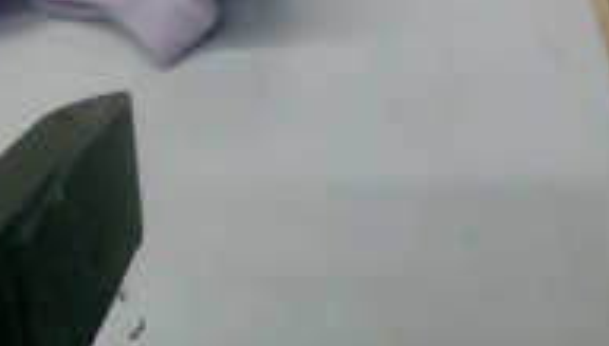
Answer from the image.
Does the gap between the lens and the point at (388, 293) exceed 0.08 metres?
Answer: Yes
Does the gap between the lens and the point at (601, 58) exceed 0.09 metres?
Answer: Yes
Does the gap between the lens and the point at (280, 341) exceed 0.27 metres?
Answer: No
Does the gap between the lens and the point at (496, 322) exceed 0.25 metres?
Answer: No
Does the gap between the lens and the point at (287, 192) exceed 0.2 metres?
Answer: No
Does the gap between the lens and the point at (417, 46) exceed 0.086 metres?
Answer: Yes
